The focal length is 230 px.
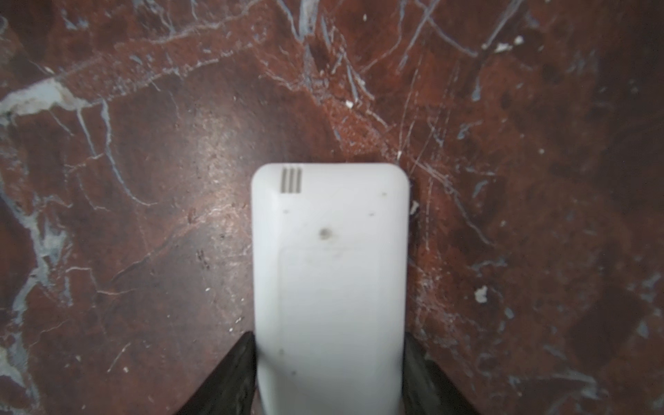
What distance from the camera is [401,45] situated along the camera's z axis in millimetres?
85

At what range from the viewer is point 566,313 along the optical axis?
9.1cm

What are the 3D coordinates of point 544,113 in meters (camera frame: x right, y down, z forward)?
(0.079, -0.032, 0.084)

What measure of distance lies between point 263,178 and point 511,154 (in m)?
0.090

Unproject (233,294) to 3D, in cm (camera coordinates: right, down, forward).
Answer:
(-3.8, 3.4, 10.0)

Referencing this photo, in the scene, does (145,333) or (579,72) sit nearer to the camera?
(579,72)

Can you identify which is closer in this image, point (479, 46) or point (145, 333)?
point (479, 46)

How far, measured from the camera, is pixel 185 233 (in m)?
0.098

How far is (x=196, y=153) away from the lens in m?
0.094

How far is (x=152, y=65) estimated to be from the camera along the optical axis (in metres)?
0.092

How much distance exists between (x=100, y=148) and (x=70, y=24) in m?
0.046

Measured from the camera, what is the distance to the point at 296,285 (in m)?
0.077

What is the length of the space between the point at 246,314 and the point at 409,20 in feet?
0.409

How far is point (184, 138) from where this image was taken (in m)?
0.094

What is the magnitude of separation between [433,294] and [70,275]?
0.519 ft

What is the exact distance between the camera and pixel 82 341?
0.354 feet

